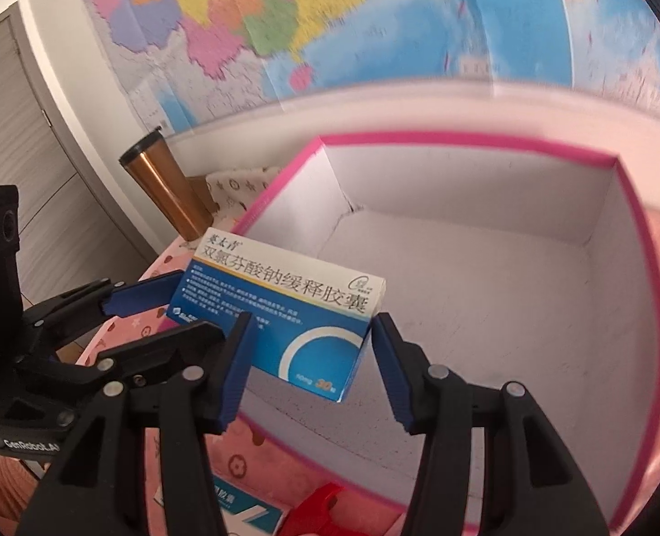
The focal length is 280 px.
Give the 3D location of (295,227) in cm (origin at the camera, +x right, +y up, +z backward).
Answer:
(-3.4, 4.0, -26.9)

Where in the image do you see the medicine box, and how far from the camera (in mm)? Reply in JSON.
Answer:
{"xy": [278, 314], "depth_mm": 127}

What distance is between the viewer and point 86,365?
30.1cm

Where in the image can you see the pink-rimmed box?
(640, 255)

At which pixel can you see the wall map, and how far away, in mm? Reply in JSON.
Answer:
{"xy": [369, 25], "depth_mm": 177}

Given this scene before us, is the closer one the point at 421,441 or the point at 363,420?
the point at 421,441

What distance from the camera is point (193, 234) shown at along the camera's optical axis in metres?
0.44

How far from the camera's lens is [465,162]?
0.21 metres

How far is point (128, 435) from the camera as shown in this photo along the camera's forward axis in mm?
51

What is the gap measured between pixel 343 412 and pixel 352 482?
0.381 ft

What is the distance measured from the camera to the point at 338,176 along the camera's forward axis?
0.30m

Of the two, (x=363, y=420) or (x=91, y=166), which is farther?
(x=91, y=166)

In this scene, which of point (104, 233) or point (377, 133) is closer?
point (377, 133)

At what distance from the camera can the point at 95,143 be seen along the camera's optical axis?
814 mm

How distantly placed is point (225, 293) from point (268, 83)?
10.91 inches

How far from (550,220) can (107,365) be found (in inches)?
12.57

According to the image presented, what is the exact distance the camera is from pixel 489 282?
0.720 feet

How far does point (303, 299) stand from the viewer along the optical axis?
12.7cm

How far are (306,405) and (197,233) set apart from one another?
361 millimetres

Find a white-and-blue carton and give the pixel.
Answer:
[242,513]

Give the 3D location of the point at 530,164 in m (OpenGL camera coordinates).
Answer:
(0.165, 0.079, -0.171)
